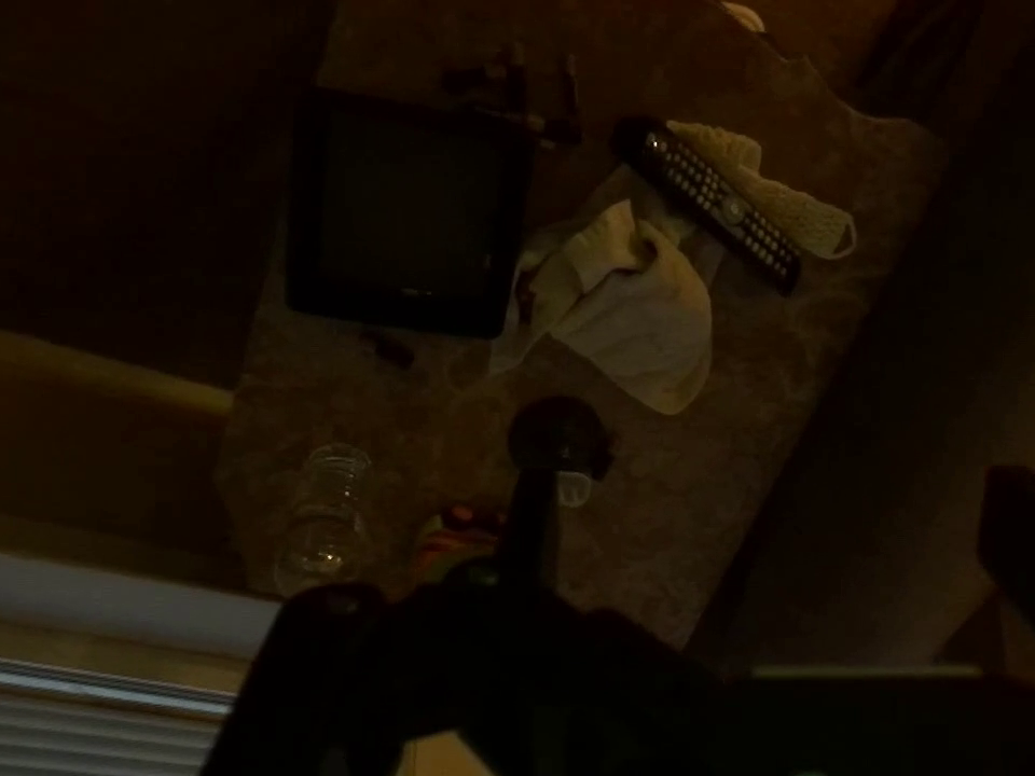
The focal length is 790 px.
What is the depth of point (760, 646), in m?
0.84
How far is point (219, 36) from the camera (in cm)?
108.9
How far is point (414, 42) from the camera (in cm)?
61.0
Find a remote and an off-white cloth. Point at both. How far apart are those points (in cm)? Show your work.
Remote: at (651, 149), depth ≈ 63.2 cm
Off-white cloth: at (608, 278), depth ≈ 65.2 cm
Gap in the image plane ≈ 10.6 cm
Depth gap = 65.2 - 63.2 = 2.0 cm
Total distance = √(gap in the image plane² + depth gap²) = √(10.6² + 2.0²) = 10.8 cm
